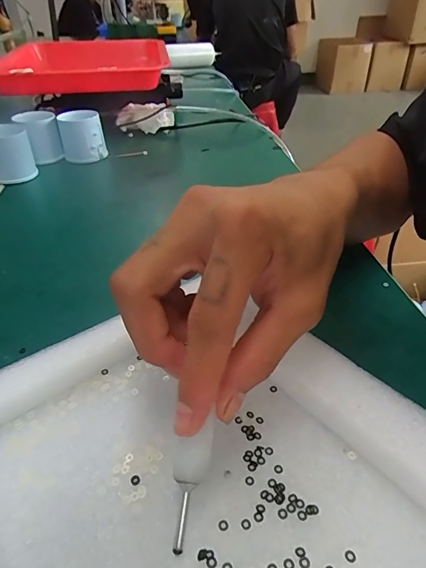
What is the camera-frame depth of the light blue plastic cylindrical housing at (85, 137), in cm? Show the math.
Edges: (76, 110), (88, 163)
Physical span across the line of sight ≈ 7.0 cm
Apparent span = sqrt((88 - 76)^2 + (163 - 110)^2) = 54 px
Focal length ≈ 390 px
Distance from the camera = focal length * physical span / apparent span = 390 * 7.0 / 54 = 50.6 cm
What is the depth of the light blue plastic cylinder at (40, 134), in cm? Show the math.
Edges: (32, 111), (44, 165)
Physical span across the line of sight ≈ 7.0 cm
Apparent span = sqrt((44 - 32)^2 + (165 - 111)^2) = 55 px
Distance from the camera = focal length * physical span / apparent span = 390 * 7.0 / 55 = 49.6 cm
